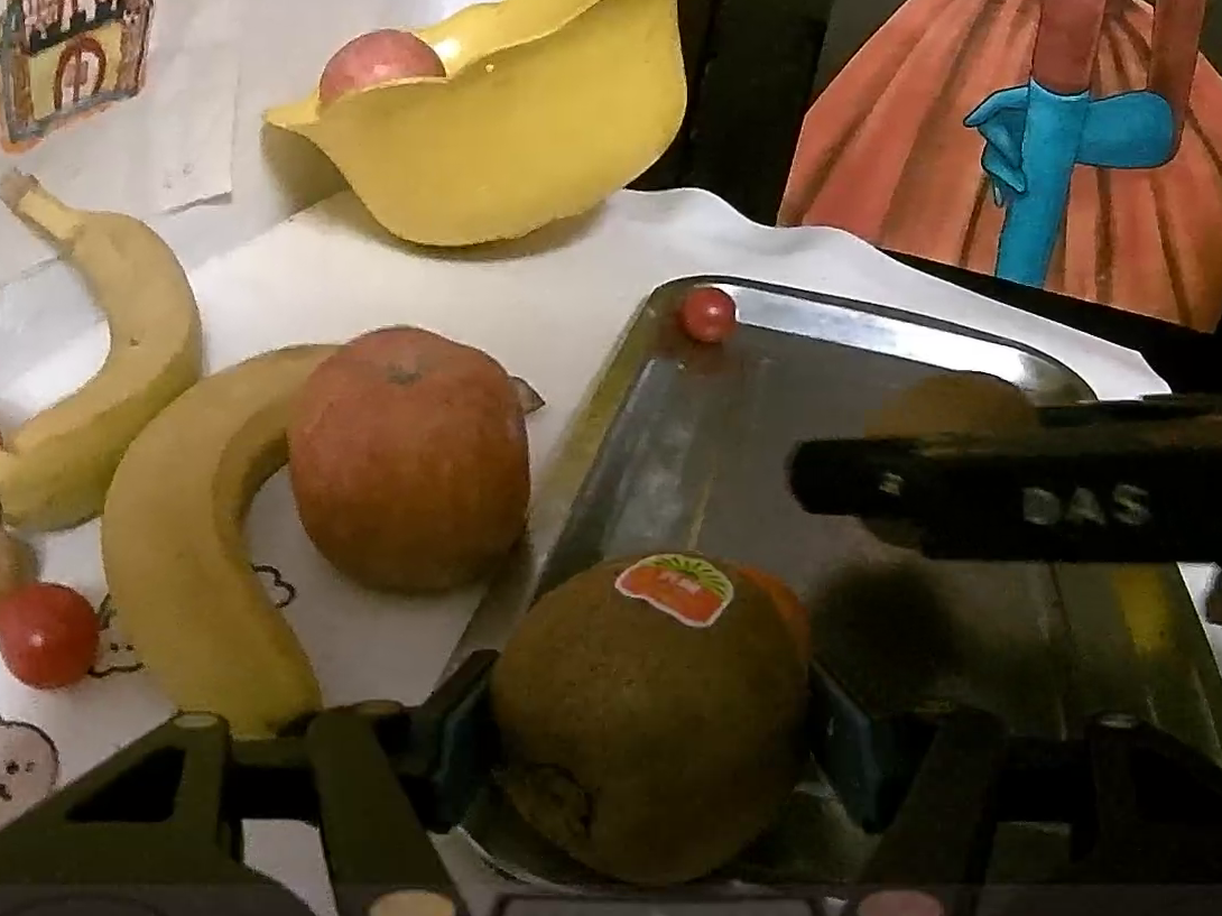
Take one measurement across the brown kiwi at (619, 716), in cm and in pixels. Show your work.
Actual size ≈ 4.9 cm
Edge pixels: (492, 710), (804, 726)
Size in pixels = √((804 - 492)² + (726 - 710)²) = 312 px
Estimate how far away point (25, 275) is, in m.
0.241
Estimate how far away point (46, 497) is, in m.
0.173
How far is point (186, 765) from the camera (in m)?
0.082
